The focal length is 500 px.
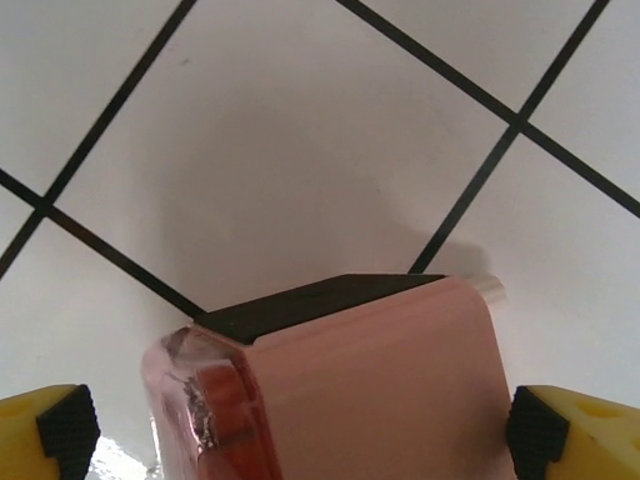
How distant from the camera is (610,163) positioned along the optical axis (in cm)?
15.0

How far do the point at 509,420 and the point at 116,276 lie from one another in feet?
0.351

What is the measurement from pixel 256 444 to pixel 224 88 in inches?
3.95

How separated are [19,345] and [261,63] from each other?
4.25 inches

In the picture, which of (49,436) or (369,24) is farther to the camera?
(369,24)

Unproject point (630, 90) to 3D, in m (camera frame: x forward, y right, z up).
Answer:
(0.150, 0.093, 0.045)

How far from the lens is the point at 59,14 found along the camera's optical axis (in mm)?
137

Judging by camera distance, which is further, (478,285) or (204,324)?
(478,285)

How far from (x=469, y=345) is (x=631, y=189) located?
9.3 cm

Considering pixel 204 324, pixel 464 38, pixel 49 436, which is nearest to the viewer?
pixel 49 436

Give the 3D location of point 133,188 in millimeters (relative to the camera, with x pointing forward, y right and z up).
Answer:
(140, -54, 15)

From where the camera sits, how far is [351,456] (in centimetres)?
8.3

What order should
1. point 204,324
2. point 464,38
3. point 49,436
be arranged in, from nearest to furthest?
point 49,436 → point 204,324 → point 464,38

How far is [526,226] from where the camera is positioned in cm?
14.9

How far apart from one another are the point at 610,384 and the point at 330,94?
0.394 ft

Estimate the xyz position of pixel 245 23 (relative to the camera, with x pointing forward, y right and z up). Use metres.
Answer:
(0.141, -0.022, 0.063)

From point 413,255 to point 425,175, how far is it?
2.4 cm

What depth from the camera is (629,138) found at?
0.151 metres

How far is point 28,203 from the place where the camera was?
137mm

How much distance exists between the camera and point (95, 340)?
140 mm

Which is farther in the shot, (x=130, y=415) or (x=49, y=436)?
(x=130, y=415)

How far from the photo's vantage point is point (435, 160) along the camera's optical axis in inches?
5.77

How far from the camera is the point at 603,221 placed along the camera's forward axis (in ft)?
0.494
